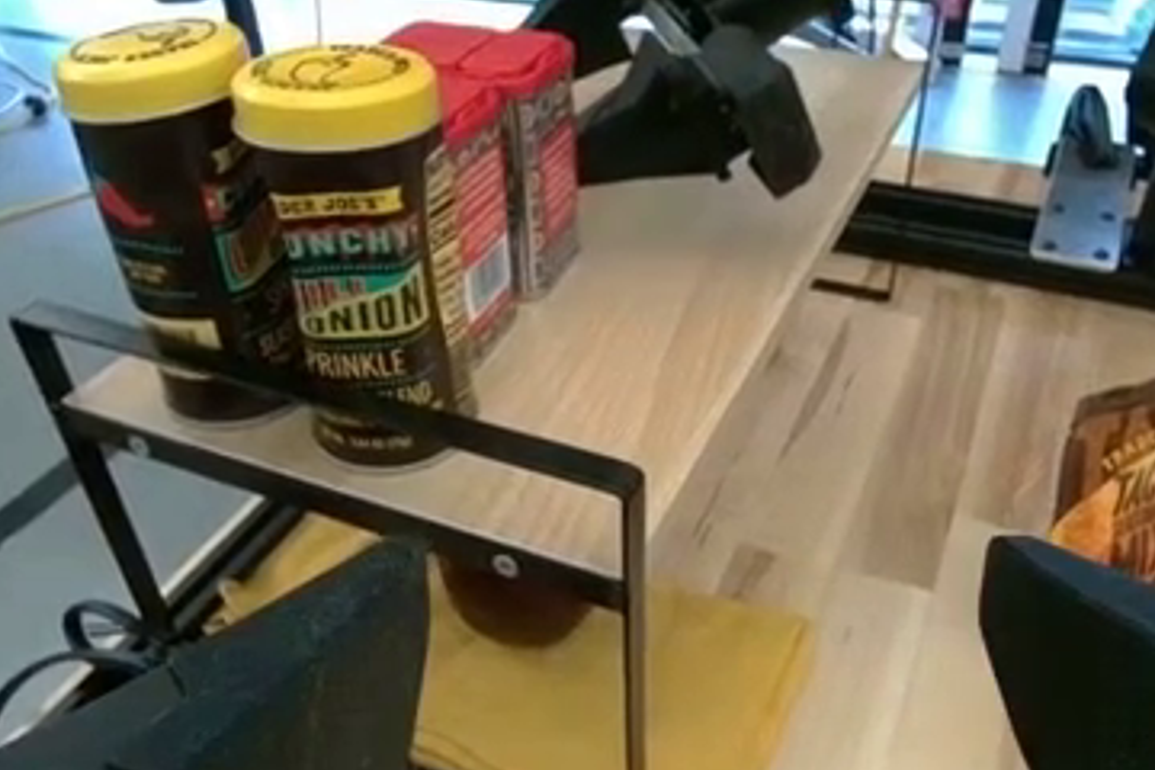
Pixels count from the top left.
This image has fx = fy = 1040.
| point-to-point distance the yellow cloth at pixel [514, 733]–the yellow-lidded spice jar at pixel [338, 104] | 0.25 metres |
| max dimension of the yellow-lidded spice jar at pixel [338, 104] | 0.09 metres |
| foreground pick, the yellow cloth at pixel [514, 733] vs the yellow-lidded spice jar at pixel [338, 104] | The yellow-lidded spice jar |
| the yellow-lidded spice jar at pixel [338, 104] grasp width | 0.04 metres |
